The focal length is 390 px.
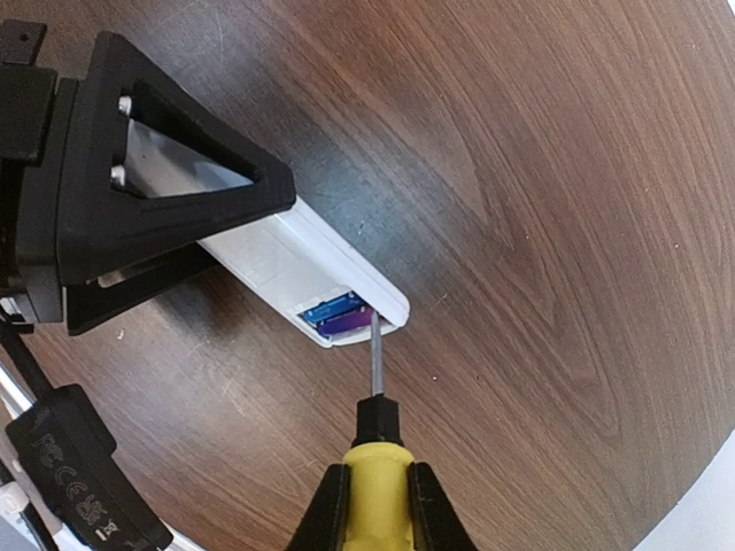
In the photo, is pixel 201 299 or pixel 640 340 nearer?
pixel 201 299

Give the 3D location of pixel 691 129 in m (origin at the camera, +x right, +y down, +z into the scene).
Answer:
(0.258, -0.117, 0.227)

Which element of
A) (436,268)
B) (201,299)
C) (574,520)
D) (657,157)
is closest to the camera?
(201,299)

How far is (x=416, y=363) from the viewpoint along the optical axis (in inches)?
8.02

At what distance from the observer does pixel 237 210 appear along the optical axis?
102mm

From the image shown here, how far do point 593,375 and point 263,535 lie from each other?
0.248m

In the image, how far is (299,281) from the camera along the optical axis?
0.483 feet

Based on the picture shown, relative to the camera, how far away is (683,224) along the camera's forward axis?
238 mm

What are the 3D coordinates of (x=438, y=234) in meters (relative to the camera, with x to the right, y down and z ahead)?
(0.033, -0.019, 0.193)

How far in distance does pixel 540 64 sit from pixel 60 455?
0.268 meters

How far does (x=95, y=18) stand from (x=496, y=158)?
0.743ft

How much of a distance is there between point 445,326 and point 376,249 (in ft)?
0.184

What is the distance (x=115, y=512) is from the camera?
0.228ft

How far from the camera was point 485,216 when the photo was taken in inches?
7.77

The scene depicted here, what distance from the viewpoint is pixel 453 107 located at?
0.600ft

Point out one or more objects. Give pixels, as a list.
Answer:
- screwdriver (373, 344)

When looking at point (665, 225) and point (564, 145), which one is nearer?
point (564, 145)

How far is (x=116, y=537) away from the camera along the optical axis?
0.221 ft
